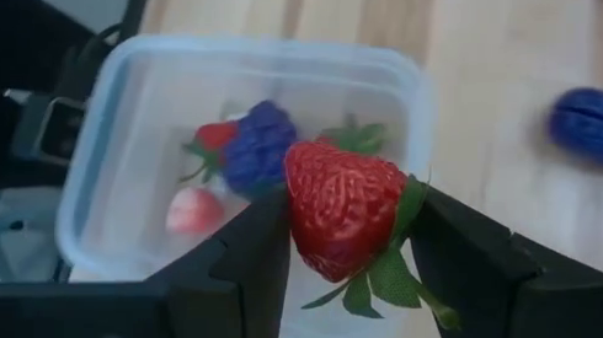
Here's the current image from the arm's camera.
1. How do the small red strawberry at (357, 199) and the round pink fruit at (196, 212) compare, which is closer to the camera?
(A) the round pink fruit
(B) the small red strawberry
(B) the small red strawberry
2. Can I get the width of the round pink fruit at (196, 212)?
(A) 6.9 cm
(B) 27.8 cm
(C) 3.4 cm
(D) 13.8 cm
(C) 3.4 cm
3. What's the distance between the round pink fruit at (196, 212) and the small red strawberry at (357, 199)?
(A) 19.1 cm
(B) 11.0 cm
(A) 19.1 cm
